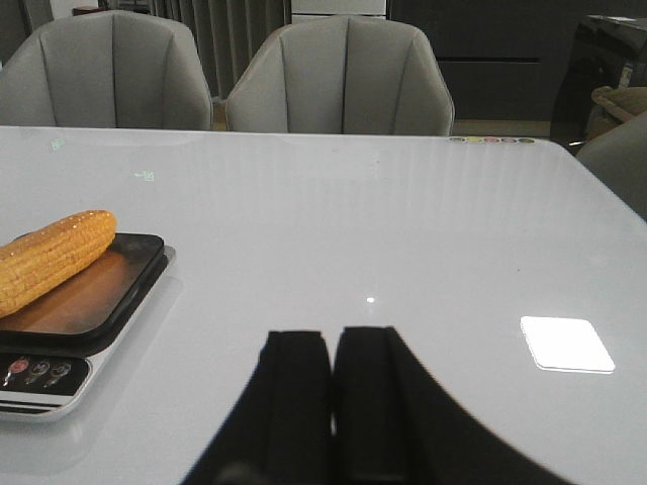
### does pixel column 366, row 366 sit further than 9 in away from the lens
Answer yes or no.
No

### does pixel column 124, row 197 sit further than 60 in away from the lens
Answer yes or no.
No

### does pixel column 33, row 246 sit further than 30 in away from the lens
Answer yes or no.
No

